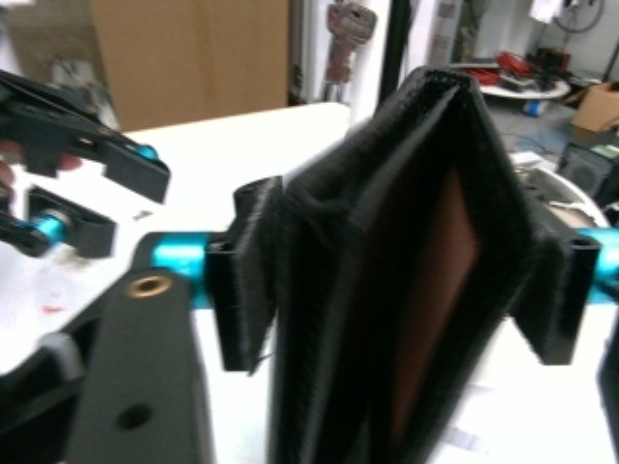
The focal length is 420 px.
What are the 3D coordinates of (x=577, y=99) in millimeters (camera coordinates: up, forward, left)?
(840, 2495, -1695)

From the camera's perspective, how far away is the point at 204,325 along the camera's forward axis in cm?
28.3

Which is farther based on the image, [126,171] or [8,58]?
[8,58]

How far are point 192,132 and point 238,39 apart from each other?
1432 mm

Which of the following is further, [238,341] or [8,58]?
[8,58]

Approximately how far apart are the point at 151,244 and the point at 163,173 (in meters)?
0.17

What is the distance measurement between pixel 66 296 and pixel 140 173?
11.5cm

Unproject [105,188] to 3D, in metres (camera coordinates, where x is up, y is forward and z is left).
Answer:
(0.041, 0.418, 0.192)

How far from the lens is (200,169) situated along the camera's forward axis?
456mm

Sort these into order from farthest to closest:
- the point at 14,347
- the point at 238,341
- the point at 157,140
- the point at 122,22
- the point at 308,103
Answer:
the point at 308,103 > the point at 122,22 > the point at 157,140 > the point at 14,347 > the point at 238,341

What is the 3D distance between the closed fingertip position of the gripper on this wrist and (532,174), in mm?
161

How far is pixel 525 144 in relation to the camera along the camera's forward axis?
83.23 inches

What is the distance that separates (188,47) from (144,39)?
0.532 ft

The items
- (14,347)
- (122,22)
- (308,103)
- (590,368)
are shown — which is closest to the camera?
(590,368)

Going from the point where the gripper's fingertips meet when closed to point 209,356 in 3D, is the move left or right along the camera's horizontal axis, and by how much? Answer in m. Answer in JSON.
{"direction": "left", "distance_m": 0.080}

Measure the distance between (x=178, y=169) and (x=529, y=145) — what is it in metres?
2.12

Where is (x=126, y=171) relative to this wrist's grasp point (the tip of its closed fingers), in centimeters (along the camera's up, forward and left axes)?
(4.1, 14.1, 12.4)

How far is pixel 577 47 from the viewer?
2.62 m

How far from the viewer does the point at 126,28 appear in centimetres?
163.0

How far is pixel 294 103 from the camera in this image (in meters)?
2.15

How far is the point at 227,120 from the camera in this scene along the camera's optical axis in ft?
1.87

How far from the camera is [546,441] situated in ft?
0.68

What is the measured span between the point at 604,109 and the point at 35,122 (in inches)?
96.30

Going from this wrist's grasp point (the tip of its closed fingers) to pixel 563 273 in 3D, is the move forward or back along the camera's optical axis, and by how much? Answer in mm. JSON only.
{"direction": "back", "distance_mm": 37}

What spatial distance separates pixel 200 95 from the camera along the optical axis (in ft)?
6.12

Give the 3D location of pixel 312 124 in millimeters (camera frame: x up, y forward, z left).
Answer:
(145, 569, -5)

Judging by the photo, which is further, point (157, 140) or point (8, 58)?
point (8, 58)
